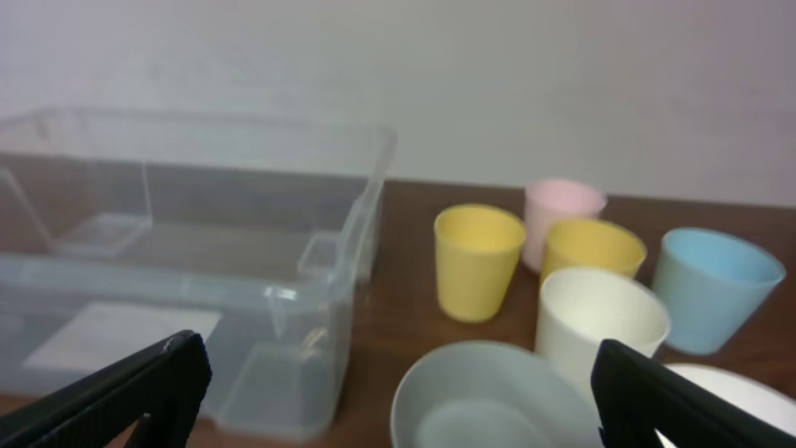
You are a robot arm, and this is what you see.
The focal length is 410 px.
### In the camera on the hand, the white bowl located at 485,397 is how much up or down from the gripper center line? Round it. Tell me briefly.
Jog 0.16 m down.

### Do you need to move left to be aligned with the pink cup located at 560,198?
No

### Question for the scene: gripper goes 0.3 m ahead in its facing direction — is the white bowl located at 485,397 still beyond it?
No

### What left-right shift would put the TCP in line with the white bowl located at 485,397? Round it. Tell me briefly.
My estimate is 0.06 m right.

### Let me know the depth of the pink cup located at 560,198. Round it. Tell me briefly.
The depth is 0.43 m.

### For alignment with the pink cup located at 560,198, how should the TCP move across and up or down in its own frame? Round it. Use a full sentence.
It's 0.17 m right and 0.08 m down in the gripper's frame.

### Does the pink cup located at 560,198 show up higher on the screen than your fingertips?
Yes.

